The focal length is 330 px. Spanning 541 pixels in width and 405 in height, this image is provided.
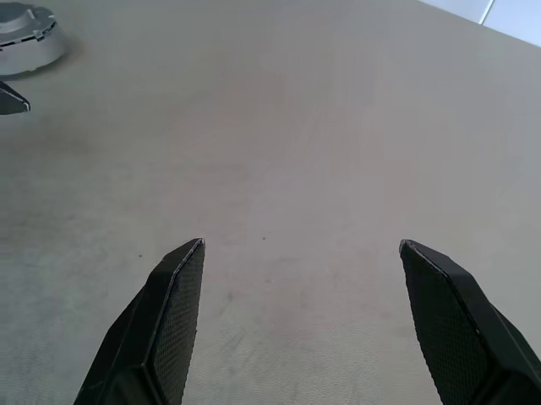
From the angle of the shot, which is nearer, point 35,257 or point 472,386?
point 472,386

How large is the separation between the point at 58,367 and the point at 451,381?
16.1 centimetres

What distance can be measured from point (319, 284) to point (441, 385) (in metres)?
0.113

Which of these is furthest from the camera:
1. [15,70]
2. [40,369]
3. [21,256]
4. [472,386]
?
[15,70]

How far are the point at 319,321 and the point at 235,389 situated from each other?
53mm

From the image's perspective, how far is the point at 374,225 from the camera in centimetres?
22.3

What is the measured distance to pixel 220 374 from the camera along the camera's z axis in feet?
0.509

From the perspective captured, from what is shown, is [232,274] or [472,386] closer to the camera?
[472,386]

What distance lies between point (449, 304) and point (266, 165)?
0.631 ft

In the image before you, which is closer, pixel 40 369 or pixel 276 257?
pixel 40 369

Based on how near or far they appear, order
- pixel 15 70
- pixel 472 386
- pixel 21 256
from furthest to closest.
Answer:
pixel 15 70 > pixel 21 256 > pixel 472 386

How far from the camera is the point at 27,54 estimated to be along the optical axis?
30.6 cm

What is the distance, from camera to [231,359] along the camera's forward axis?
160 mm

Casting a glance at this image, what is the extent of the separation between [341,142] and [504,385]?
0.787ft

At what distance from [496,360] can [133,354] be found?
6.7 cm

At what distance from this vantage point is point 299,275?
193 millimetres

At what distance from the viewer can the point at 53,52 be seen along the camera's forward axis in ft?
1.047

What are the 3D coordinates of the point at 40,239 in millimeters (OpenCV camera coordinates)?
(-136, 22, 198)

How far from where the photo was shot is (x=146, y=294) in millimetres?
74

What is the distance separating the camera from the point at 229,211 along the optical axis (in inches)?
8.78

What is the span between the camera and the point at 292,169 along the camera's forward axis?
0.841 feet

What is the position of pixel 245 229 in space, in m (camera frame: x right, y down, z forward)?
(-0.014, 0.017, 0.214)

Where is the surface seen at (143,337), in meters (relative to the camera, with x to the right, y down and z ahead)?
(-0.024, 0.026, 0.065)
